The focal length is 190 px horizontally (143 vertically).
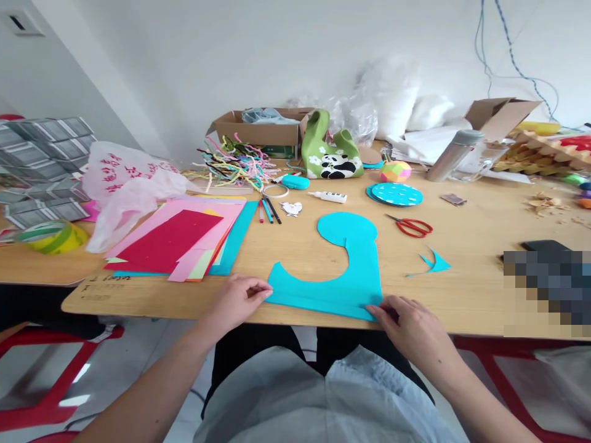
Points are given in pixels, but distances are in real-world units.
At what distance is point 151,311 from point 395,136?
4.129 ft

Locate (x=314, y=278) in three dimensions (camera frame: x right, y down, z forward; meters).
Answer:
(0.038, 0.150, 0.379)

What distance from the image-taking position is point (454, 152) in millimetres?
602

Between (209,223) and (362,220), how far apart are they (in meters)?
0.405

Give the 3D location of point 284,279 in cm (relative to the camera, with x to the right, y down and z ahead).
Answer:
(-2.1, 15.3, 37.8)

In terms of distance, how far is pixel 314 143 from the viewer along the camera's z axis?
66.5 centimetres

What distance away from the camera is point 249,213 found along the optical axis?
539mm

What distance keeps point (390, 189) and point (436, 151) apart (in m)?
0.394

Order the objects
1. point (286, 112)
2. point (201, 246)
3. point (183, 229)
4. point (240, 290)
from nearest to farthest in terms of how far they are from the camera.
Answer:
point (240, 290) < point (201, 246) < point (183, 229) < point (286, 112)

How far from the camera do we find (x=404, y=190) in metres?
0.608

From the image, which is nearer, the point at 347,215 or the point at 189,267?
the point at 189,267

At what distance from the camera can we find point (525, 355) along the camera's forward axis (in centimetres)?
65.6

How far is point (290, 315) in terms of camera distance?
0.324 metres

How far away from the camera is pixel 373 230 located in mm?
483

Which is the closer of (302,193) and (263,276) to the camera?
(263,276)

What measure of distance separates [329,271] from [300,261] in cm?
6.6

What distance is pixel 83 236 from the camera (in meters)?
0.481

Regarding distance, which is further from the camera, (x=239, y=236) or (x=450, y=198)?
(x=450, y=198)

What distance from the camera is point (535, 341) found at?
0.623 meters

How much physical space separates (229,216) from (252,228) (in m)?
0.086

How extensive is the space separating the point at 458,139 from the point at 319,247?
1.934 ft

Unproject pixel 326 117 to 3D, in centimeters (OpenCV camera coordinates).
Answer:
(10.4, -46.2, 64.7)

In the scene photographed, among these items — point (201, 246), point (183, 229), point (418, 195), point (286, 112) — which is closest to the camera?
point (201, 246)
